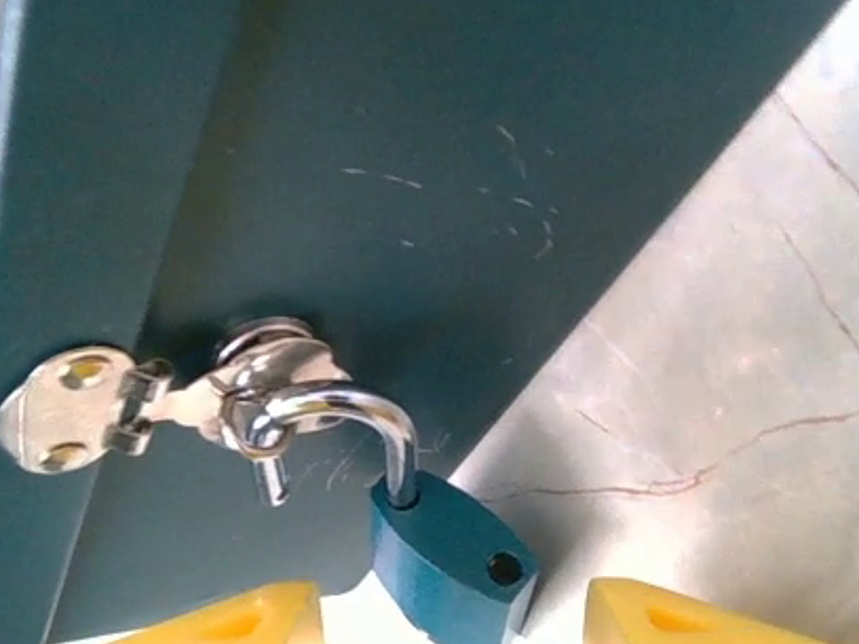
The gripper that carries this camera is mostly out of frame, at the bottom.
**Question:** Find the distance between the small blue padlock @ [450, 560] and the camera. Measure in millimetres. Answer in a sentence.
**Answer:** The small blue padlock @ [450, 560] sits about 111 mm away.

